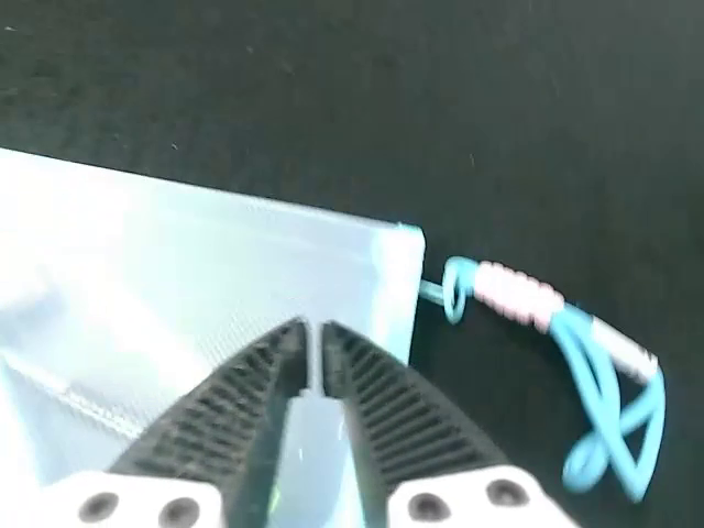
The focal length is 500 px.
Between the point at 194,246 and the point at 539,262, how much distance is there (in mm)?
152

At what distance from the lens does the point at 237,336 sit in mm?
183

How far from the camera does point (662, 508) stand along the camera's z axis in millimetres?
199

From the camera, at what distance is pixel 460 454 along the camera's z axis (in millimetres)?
86

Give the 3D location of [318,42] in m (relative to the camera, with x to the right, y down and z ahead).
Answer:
(-0.014, -0.110, 0.256)

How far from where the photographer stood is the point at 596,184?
248 mm

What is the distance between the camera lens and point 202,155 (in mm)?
225

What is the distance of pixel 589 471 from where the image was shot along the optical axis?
7.56 inches

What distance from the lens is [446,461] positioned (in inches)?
3.36

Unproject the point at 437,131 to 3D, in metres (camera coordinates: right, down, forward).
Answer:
(0.045, -0.062, 0.246)

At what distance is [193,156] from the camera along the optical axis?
0.224 m

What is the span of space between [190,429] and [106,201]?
136mm

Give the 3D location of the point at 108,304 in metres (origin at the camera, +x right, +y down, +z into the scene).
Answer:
(-0.087, 0.017, 0.185)

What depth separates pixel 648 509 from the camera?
198 mm

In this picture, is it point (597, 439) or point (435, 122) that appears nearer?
point (597, 439)

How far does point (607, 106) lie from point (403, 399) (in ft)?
0.775

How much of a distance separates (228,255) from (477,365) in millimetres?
112

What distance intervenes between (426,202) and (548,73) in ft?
0.356

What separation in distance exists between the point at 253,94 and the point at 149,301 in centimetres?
11.3
